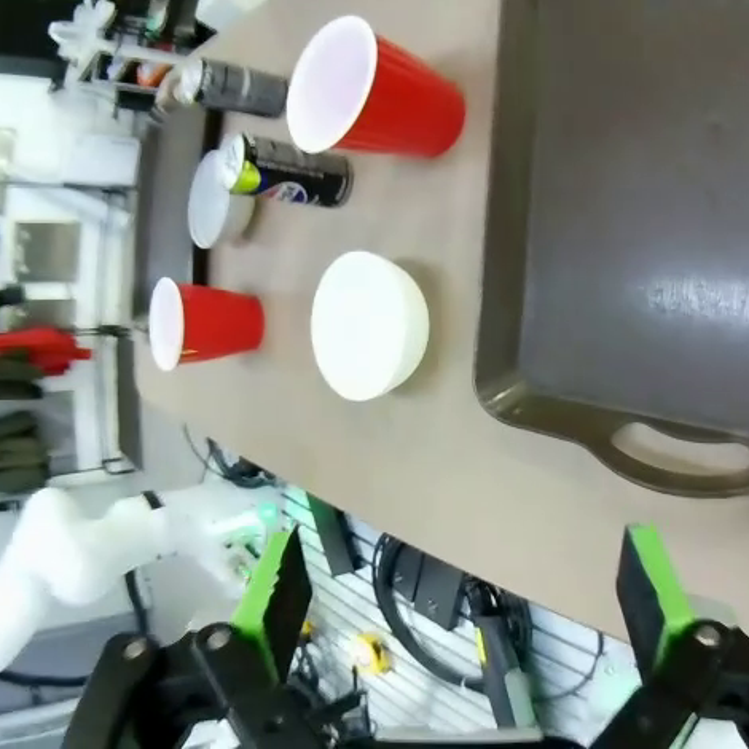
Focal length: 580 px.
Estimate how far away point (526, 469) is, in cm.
39.3
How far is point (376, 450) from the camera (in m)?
0.50
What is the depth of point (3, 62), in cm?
286.8
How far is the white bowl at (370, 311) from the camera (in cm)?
42.8
